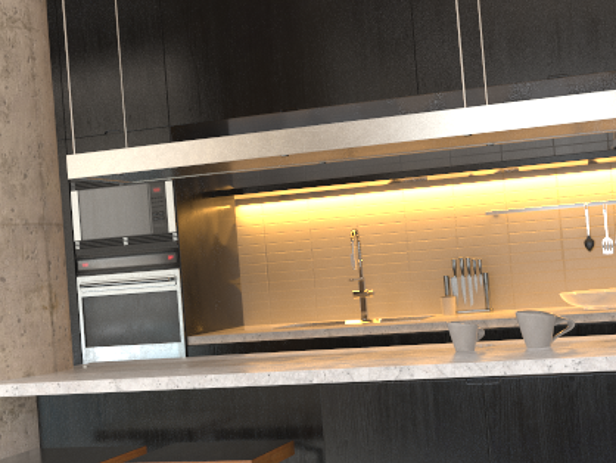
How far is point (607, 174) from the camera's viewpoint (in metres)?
7.83

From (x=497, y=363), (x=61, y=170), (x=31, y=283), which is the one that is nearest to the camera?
(x=497, y=363)

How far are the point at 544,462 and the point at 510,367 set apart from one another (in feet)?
1.02

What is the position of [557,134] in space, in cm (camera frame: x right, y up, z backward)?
(90, 35, -483)

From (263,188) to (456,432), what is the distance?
392 cm

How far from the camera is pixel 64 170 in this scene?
7722mm

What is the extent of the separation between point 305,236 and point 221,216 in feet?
1.82

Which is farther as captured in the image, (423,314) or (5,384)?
(423,314)

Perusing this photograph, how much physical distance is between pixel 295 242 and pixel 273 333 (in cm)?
112

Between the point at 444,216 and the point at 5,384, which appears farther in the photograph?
the point at 444,216

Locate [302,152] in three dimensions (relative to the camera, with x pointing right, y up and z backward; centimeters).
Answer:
(-2, 28, -465)

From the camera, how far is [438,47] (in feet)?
23.2

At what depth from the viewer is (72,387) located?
4.66 metres

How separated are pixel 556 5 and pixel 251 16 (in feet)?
5.47

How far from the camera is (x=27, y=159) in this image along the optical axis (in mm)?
5149

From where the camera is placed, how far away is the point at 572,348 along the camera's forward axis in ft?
14.9

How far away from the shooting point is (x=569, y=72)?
271 inches

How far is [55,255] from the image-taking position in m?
5.29

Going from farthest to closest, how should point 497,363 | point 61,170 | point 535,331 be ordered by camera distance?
point 61,170, point 535,331, point 497,363

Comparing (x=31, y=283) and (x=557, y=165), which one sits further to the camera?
(x=557, y=165)

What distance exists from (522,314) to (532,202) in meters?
3.35

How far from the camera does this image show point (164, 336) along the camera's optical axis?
7534 millimetres

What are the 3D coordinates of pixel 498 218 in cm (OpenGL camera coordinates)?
(114, 7, -800)
